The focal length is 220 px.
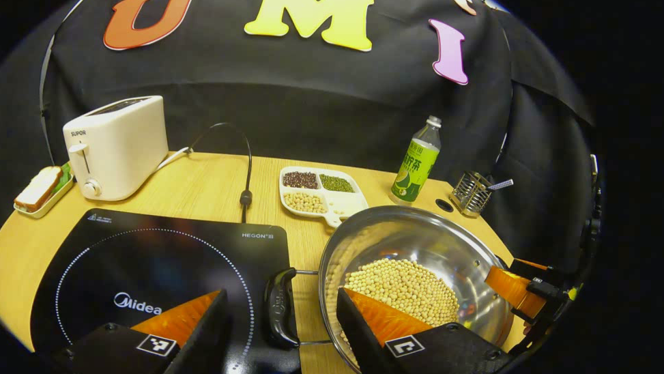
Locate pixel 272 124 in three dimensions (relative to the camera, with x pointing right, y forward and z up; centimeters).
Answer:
(-15.0, 54.1, 19.0)

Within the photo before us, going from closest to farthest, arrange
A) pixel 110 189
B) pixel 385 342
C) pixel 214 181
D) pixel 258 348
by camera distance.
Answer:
pixel 385 342, pixel 258 348, pixel 110 189, pixel 214 181

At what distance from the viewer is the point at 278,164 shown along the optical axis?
0.464 meters

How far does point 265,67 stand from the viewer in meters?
0.453

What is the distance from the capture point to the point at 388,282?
0.224 meters

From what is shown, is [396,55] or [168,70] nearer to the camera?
[168,70]

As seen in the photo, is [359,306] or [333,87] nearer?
[359,306]

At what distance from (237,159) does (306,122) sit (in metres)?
0.224

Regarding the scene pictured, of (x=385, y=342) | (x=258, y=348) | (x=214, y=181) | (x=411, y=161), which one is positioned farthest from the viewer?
(x=411, y=161)

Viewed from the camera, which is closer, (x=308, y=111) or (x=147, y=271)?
(x=147, y=271)

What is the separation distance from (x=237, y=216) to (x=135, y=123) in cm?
24.1

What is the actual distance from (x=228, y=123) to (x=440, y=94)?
65.7 cm

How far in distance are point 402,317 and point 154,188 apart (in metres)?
0.397

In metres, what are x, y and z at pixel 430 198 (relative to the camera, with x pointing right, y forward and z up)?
(0.248, 0.508, -0.027)

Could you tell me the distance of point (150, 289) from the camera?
11.3 cm

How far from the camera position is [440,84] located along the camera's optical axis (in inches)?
22.72

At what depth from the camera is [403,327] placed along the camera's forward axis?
85 mm

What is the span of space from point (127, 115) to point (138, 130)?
0.157 feet

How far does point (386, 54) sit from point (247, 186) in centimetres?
55.1

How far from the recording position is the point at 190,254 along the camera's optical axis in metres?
0.162

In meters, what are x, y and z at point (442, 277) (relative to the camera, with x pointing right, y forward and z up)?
(0.160, 0.251, -0.134)

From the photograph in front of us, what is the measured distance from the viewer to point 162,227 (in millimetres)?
176

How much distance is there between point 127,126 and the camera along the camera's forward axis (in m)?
0.201
